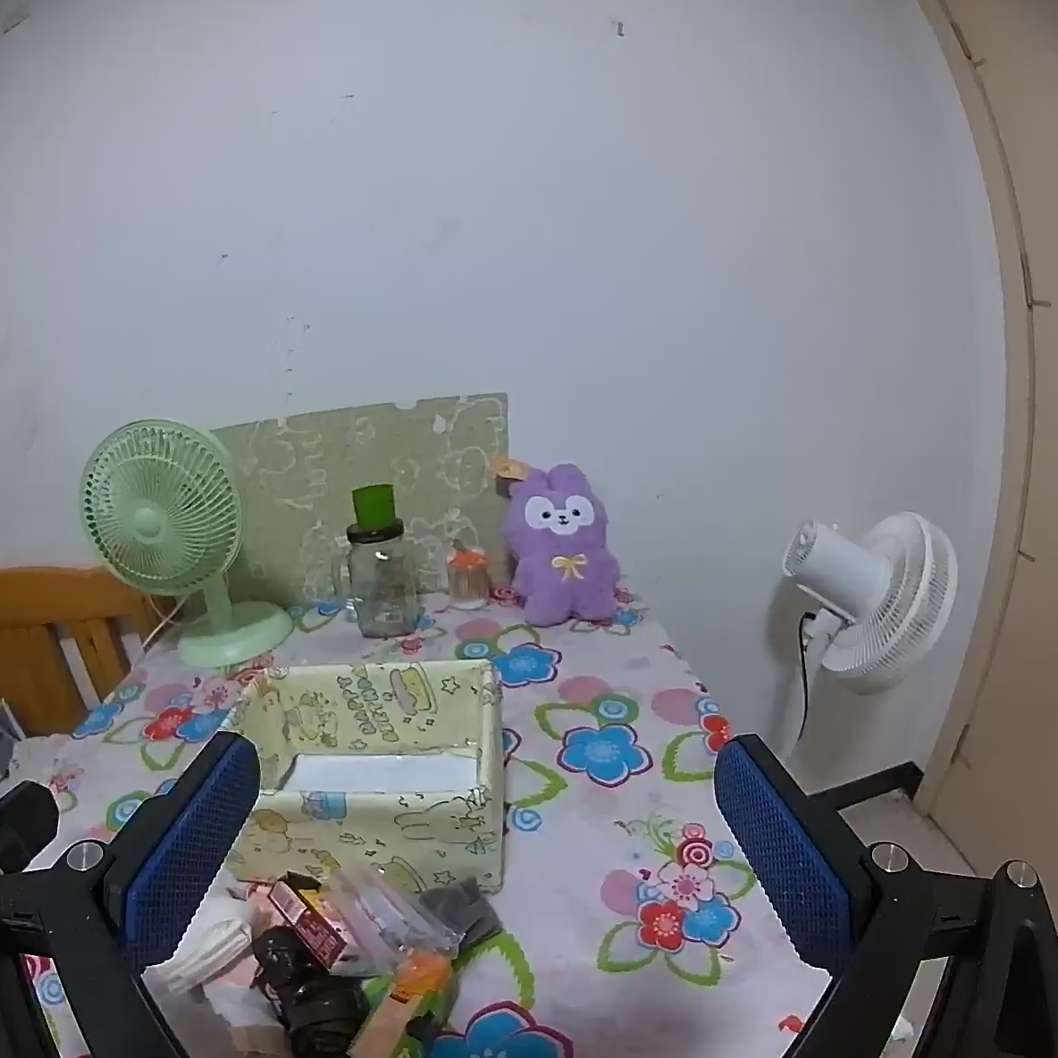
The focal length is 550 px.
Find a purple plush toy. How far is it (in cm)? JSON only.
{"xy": [557, 523], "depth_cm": 69.0}
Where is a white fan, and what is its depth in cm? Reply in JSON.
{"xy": [884, 591], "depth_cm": 63.9}
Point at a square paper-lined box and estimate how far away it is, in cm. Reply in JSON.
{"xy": [398, 717], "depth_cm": 43.2}
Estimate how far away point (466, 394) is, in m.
0.726
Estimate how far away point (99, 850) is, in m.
0.062
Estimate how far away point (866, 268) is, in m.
0.659
